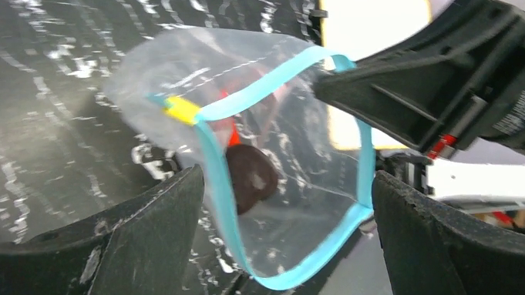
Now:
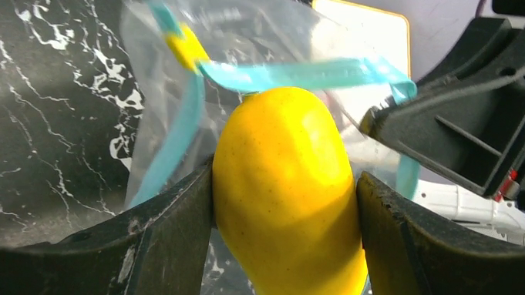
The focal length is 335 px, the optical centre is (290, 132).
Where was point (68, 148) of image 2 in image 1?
[97, 157]
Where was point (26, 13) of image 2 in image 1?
[53, 52]
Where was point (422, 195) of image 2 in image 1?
[452, 177]
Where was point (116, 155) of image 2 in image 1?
[138, 161]
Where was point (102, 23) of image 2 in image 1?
[117, 51]
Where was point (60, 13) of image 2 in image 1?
[83, 48]
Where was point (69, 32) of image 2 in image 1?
[91, 62]
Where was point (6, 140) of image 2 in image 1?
[48, 155]
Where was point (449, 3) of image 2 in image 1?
out of view
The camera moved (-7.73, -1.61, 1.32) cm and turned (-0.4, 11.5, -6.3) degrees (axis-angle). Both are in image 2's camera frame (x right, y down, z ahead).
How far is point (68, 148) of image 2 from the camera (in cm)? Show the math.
Same point in image 1: (97, 157)
Lens distortion: small
Corrected for the turn = (97, 157) rotated by (0.4, -11.5, 6.3) degrees = (-7, 130)
Disparity in x = -7 − 68 = -75 px
Pixels from centre = -7 − 290 = -297 px
Depth = (focal length × move right − pixels from centre × move ahead) ÷ disparity = (335 × (-7.73) − (-297) × 1.32) ÷ (-75) = (-2589.55 − (-392.04)) ÷ (-75) = -2197.51 ÷ (-75) = 29.3 cm
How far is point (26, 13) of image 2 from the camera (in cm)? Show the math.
Same point in image 1: (53, 52)
Lens distortion: small
Corrected for the turn = (53, 52) rotated by (0.4, -11.5, 6.3) degrees = (-54, 0)
Disparity in x = -54 − 26 = -80 px
Pixels from centre = -54 − 290 = -344 px
Depth = (focal length × move right − pixels from centre × move ahead) ÷ disparity = (335 × (-7.73) − (-344) × 1.32) ÷ (-80) = (-2589.55 − (-454.08)) ÷ (-80) = -2135.47 ÷ (-80) = 26.7 cm
